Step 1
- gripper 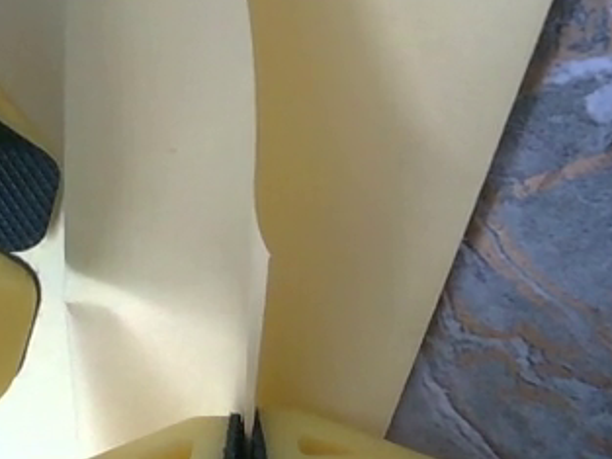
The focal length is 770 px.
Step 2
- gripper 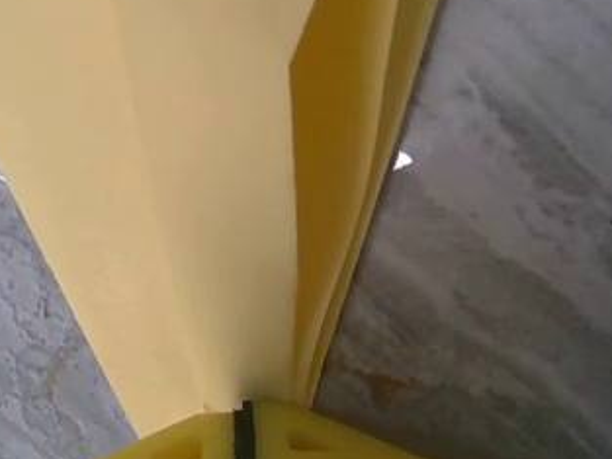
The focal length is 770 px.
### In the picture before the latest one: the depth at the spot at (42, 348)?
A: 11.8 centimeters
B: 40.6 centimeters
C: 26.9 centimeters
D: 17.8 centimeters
A

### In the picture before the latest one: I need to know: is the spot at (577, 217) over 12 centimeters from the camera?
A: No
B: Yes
A

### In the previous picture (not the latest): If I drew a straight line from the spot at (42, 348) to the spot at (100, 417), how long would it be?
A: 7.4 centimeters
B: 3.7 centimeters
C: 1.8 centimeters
C

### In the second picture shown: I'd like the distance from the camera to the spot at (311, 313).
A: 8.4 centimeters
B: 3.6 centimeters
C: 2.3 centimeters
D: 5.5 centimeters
A

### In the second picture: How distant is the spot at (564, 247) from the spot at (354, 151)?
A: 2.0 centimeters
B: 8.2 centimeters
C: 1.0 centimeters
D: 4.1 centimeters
A

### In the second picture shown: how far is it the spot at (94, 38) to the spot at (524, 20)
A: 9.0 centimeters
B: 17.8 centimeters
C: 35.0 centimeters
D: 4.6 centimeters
D

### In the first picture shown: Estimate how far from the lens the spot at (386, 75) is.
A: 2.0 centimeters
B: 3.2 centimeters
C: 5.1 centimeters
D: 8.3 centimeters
D

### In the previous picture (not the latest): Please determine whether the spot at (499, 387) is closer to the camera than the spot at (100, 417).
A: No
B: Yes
B

